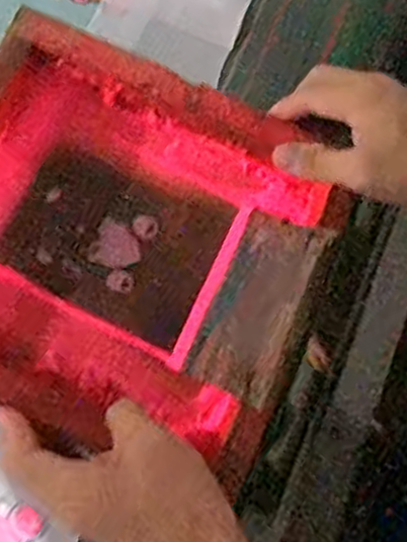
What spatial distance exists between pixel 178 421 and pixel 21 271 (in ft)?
0.469

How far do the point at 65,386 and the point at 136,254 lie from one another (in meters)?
0.099

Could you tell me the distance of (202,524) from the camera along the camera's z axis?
431mm

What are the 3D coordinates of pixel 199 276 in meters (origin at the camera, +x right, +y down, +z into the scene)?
(-0.003, 0.002, 0.528)

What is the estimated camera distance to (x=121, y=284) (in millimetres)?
520

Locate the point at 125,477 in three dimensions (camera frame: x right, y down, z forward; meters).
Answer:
(-0.043, 0.111, 0.432)

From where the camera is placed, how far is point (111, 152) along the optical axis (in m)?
0.517

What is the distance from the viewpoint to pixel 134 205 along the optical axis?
524 mm

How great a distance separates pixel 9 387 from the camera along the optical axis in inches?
19.04

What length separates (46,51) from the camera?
49.0cm

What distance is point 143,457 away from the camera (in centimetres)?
43.6

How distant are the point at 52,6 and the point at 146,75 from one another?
136mm

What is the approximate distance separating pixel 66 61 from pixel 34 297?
16.2 centimetres

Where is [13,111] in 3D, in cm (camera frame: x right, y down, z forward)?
(-13.0, -10.9, 49.5)

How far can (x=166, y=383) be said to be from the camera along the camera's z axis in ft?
1.689

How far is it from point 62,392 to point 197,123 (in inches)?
7.87

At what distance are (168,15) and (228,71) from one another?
68mm

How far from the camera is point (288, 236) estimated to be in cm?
48.2
